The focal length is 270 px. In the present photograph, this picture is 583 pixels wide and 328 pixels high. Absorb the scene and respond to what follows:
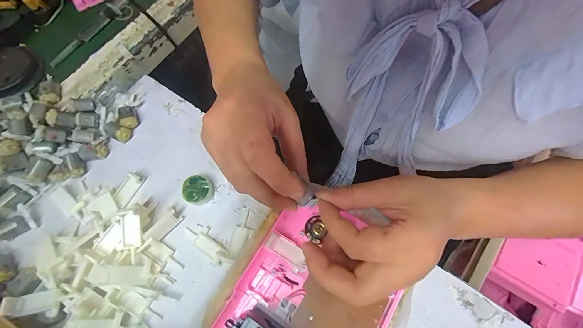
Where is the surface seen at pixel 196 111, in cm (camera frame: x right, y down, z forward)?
(-12.9, -7.1, 36.4)

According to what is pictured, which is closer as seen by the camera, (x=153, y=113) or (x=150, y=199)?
(x=150, y=199)

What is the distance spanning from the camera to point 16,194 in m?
0.31

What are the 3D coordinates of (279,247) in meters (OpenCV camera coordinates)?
(-0.012, 0.083, 0.266)

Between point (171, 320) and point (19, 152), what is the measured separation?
0.27 m

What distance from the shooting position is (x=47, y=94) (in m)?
0.34

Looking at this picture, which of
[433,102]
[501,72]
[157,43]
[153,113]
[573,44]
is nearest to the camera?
[573,44]

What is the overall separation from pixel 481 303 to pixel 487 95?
221 mm

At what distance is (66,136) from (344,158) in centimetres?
35.4

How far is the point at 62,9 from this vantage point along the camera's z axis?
433mm

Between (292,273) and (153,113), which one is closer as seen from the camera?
(292,273)

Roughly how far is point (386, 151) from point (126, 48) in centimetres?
38.2

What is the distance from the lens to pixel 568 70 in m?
0.16

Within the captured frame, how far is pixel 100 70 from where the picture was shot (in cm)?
36.8

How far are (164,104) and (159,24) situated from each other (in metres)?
0.13

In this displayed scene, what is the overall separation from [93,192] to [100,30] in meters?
0.26

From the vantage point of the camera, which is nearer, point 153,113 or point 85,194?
point 85,194

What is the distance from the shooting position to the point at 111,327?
259 mm

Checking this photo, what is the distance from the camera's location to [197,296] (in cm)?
28.6

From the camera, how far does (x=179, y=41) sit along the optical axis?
43.9cm

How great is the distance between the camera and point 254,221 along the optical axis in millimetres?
314

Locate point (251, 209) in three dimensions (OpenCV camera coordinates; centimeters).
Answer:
(-4.8, 5.4, 31.8)

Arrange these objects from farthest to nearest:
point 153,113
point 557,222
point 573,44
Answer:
point 153,113, point 557,222, point 573,44
